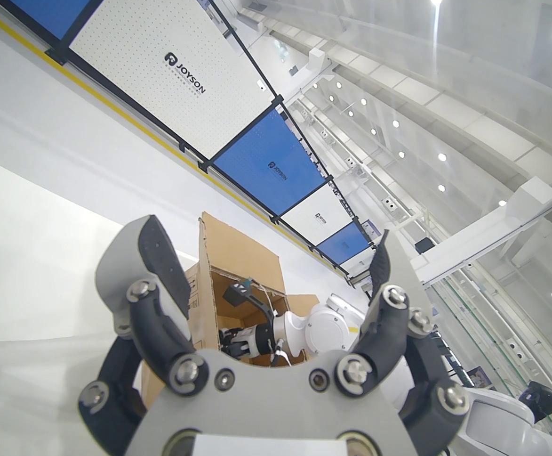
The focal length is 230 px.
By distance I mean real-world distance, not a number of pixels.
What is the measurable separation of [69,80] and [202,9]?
112.9 centimetres

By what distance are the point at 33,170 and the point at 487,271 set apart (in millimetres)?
10697

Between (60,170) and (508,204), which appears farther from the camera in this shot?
(508,204)

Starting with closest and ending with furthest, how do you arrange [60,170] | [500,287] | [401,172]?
1. [60,170]
2. [500,287]
3. [401,172]

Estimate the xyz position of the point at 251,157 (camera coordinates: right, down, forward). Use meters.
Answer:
(-0.301, -0.856, 2.698)

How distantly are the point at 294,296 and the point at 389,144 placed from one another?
417.01 inches

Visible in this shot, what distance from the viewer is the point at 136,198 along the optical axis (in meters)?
1.471

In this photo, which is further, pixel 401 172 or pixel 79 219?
pixel 401 172

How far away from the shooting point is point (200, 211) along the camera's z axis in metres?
2.060

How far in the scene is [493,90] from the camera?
612.5 centimetres

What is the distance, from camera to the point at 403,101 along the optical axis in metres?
8.701

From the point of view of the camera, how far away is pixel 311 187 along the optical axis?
3.421m

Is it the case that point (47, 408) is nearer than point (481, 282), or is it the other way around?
point (47, 408)

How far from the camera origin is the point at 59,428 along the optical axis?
0.252 m

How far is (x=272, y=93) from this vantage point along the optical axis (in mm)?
2219

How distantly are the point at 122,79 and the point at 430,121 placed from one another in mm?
9978

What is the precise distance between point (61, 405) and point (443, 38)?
1026.4 cm

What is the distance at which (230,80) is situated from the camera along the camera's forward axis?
2019 mm

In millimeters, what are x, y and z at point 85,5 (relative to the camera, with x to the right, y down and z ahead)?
(-1335, -1547, 1337)

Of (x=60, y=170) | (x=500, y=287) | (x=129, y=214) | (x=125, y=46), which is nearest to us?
(x=60, y=170)

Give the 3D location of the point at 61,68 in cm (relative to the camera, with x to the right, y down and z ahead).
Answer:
(-159.5, -117.7, 147.3)

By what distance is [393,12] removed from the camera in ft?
22.543

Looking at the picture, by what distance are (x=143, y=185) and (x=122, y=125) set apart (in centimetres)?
63.3
